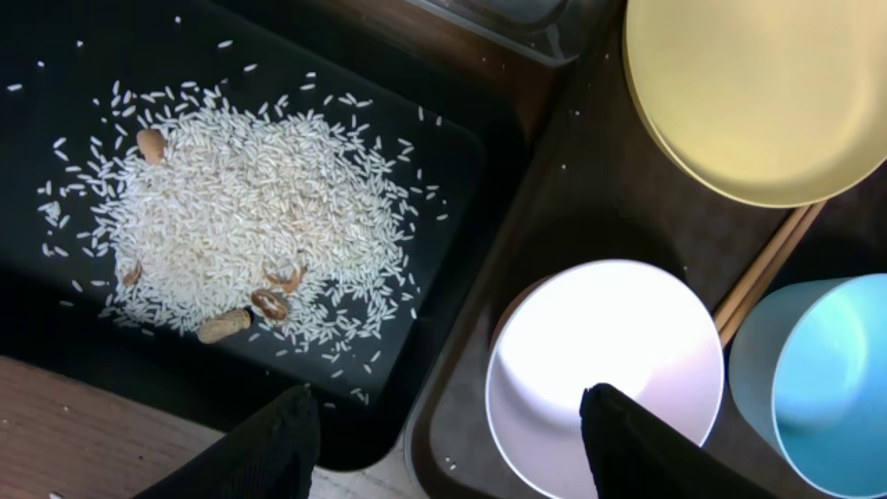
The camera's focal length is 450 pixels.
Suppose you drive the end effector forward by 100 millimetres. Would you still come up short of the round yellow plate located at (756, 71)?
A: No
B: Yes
B: Yes
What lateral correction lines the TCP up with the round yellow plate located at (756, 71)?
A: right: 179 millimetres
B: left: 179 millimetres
A: right: 179 millimetres
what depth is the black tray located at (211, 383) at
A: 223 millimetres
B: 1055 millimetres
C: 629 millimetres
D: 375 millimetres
A: 223 millimetres
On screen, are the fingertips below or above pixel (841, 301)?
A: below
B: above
A: below
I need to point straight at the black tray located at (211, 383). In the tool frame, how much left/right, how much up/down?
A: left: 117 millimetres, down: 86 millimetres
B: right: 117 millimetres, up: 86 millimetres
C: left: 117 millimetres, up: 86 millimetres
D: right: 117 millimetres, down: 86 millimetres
A: left: 117 millimetres, down: 86 millimetres
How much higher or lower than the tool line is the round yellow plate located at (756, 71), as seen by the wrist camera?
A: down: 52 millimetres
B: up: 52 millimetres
B: up: 52 millimetres
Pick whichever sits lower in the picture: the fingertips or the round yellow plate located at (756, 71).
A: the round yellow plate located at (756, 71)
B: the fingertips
B: the fingertips
